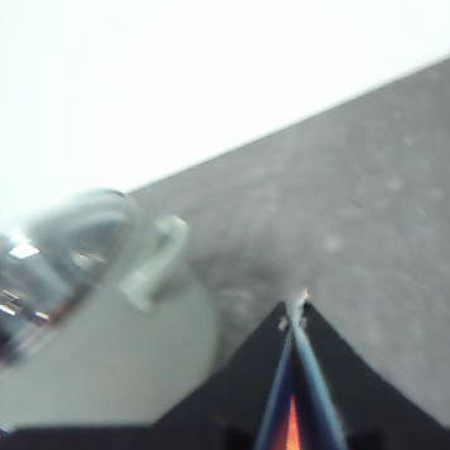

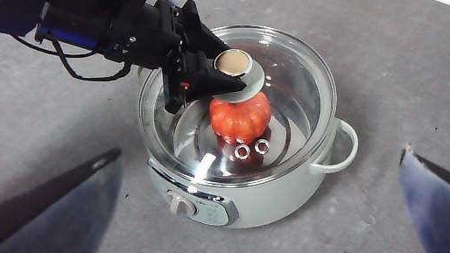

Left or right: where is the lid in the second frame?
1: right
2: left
1: right
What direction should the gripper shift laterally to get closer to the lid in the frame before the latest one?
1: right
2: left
2: left
